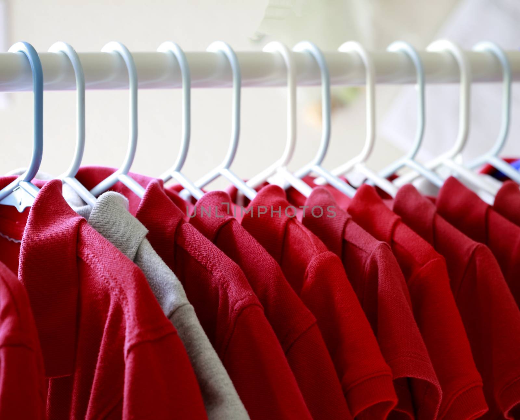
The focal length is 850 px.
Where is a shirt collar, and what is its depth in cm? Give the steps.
Pixel: (160, 220)
Edges: (152, 180), (170, 265)
Size in pixels = sqrt((170 - 152)^2 + (265 - 180)^2) = 87 px
True size ≈ 6.1 cm
Depth = focal length * true size / size in pixels = 850 * 6.1 / 87 = 59.6 cm
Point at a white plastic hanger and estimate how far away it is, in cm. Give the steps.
Pixel: (80, 123)
Edges: (67, 44), (86, 203)
Size in pixels = sqrt((86 - 67)^2 + (203 - 44)^2) = 160 px
True size ≈ 11.7 cm
Depth = focal length * true size / size in pixels = 850 * 11.7 / 160 = 62.2 cm
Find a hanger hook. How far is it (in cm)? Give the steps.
Pixel: (185, 120)
Edges: (174, 42), (193, 195)
Size in pixels = sqrt((193 - 174)^2 + (195 - 42)^2) = 154 px
True size ≈ 12.2 cm
Depth = focal length * true size / size in pixels = 850 * 12.2 / 154 = 67.3 cm
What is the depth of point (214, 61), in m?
0.667
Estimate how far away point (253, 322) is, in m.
0.536
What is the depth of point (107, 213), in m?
0.564
